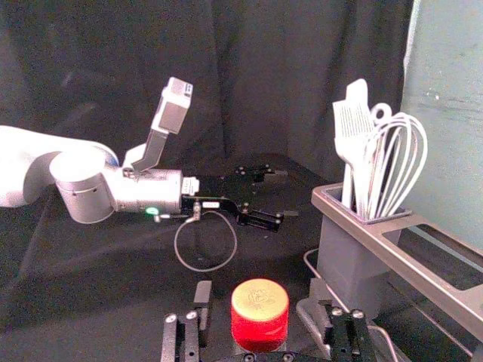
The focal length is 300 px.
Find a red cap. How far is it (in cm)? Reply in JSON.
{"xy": [260, 315], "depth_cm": 14.0}
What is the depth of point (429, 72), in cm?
72.8
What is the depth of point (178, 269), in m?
0.422
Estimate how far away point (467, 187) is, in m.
0.689
